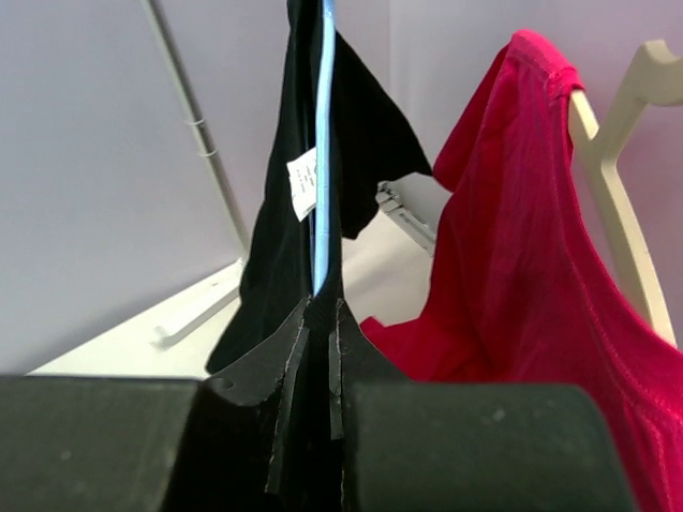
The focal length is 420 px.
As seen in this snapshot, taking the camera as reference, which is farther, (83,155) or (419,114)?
(419,114)

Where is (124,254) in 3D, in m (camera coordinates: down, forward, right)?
(-0.002, 0.614, -0.319)

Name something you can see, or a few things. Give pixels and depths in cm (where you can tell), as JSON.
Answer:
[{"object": "light-blue wire hanger", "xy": [325, 139]}, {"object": "white label", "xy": [303, 184], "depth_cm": 18.4}]

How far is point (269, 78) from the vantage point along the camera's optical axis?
578 millimetres

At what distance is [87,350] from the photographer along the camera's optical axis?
0.65m

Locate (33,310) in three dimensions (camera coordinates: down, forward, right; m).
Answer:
(0.077, 0.587, -0.437)

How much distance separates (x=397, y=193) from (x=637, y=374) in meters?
0.71

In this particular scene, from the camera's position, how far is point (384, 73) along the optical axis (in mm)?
672

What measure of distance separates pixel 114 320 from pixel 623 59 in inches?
29.61

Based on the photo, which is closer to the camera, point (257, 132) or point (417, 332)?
point (417, 332)

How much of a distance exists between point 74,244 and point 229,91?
294mm

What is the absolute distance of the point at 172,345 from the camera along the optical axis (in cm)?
63.8

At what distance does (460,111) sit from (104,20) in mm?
442

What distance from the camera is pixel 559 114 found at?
22.2 centimetres

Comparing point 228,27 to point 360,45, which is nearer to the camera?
point 228,27

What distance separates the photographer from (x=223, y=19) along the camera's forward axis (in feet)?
1.64

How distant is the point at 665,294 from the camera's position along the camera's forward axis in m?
0.46

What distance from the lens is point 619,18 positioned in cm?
37.2
